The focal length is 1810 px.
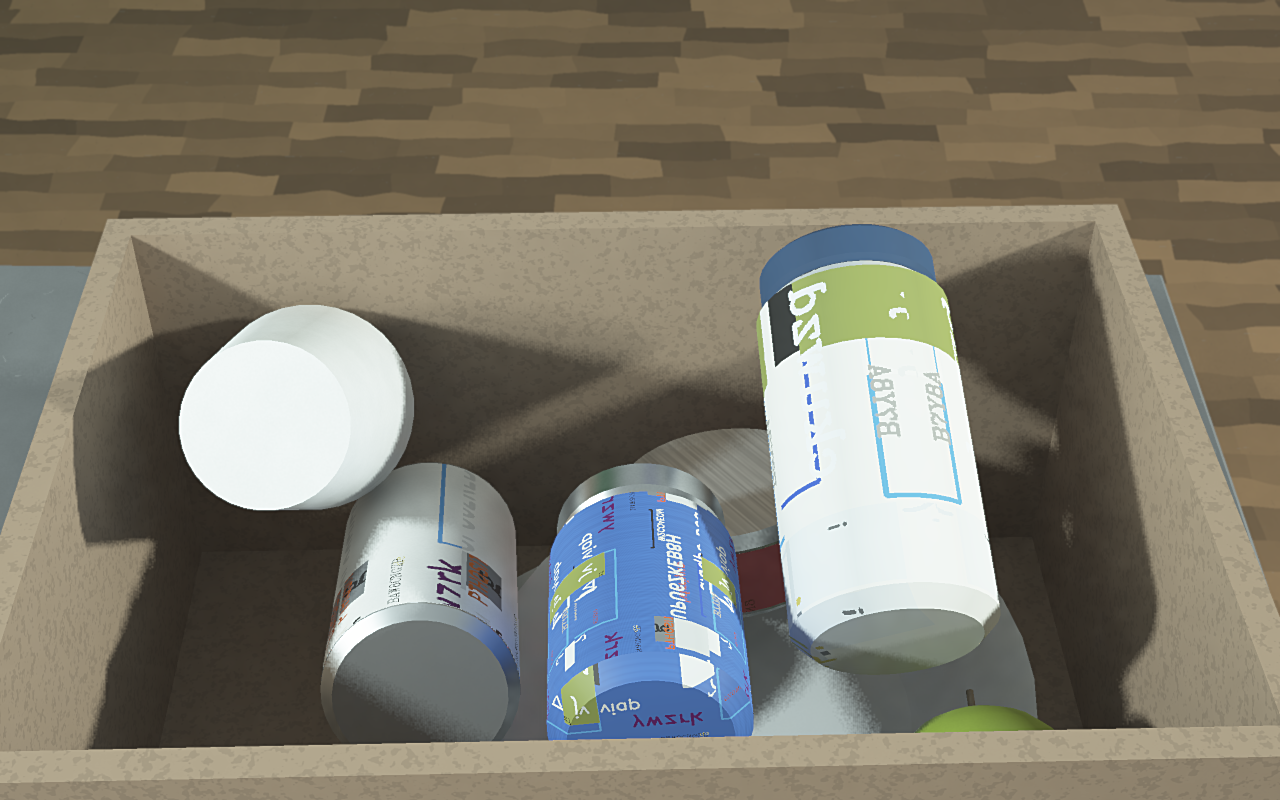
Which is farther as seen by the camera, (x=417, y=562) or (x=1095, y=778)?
(x=417, y=562)

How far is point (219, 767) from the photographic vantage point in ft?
1.59

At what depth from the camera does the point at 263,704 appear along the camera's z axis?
71.5 centimetres

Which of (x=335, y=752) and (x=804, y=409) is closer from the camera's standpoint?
(x=335, y=752)

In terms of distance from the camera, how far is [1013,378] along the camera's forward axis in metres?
0.73

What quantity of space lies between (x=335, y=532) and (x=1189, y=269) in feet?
6.25

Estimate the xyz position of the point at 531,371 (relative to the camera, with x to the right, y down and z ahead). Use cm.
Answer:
(-4.3, -1.1, 71.8)

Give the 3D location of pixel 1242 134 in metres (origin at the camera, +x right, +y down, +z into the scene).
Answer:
(0.900, -0.397, 2.705)

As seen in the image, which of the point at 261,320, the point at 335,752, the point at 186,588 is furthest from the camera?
the point at 186,588

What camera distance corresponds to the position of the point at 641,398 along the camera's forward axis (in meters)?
0.73

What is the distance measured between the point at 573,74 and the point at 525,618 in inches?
87.63

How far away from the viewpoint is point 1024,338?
713 millimetres

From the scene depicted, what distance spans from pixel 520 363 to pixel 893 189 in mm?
1945

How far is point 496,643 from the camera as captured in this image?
595 mm

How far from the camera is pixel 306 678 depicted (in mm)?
725

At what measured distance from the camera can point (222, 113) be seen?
9.015ft

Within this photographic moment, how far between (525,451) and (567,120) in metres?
2.04
